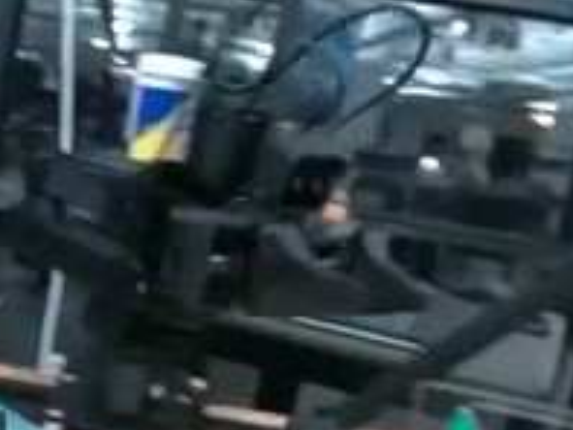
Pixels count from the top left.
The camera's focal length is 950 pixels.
Q1. I want to know how far the surface at <490, 18> is from the surface at <7, 367>. Use m.
A1. 3.123 m

Q2. Which lies at the greater depth: the surface at <431, 399> or the surface at <490, 18>?
A2. the surface at <490, 18>

Q3. Any idea how far the surface at <423, 140> is from the surface at <431, 399>? Use m.
A3. 3.022 m

Q4. What is the depth value of the surface at <423, 140>? Use m.
A4. 3.756 m

